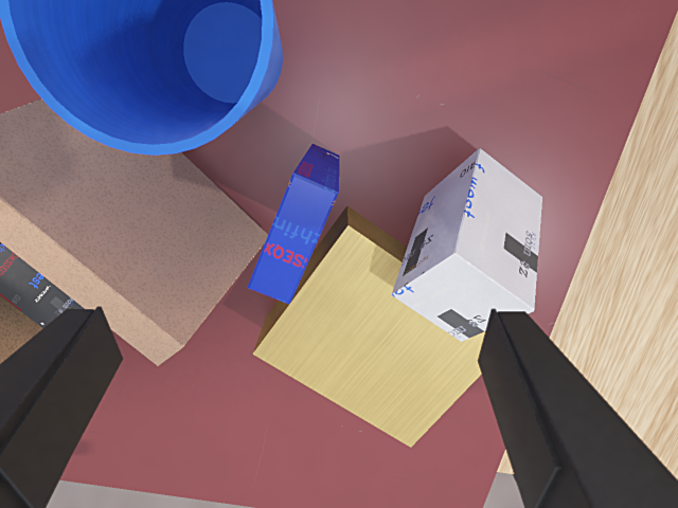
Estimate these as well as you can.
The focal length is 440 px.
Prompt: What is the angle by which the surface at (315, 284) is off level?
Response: about 1 degree

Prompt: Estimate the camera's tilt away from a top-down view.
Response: about 19 degrees

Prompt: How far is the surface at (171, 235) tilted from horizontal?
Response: about 65 degrees

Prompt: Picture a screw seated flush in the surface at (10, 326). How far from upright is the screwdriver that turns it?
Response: about 90 degrees

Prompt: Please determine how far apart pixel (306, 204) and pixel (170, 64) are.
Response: about 115 millimetres

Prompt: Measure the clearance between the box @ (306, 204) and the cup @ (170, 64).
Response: about 22 millimetres

